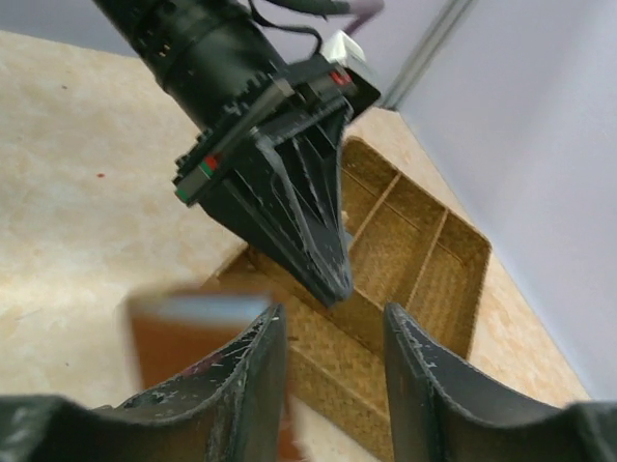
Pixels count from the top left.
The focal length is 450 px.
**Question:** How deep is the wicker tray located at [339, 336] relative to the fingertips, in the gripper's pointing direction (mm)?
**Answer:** Roughly 157 mm

